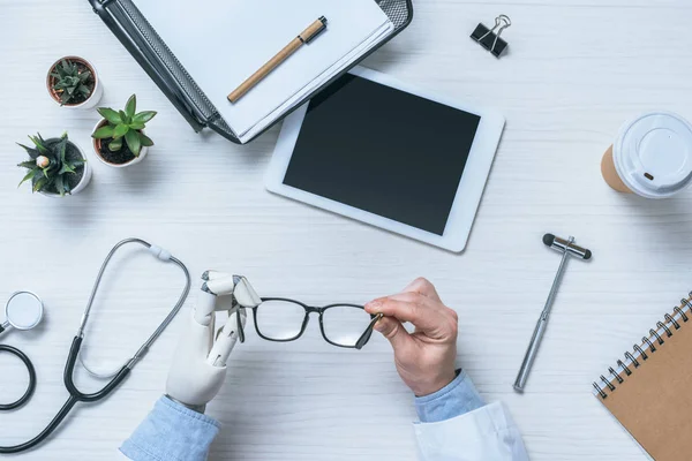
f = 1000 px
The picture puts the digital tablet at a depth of 113 centimeters.
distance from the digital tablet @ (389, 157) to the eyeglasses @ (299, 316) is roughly 21 centimeters
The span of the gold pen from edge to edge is 1 centimeter.
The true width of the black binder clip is 4 centimeters.
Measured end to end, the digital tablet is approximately 24 centimeters.
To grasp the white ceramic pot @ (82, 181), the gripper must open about 5 centimeters.
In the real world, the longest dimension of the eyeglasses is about 15 centimeters.
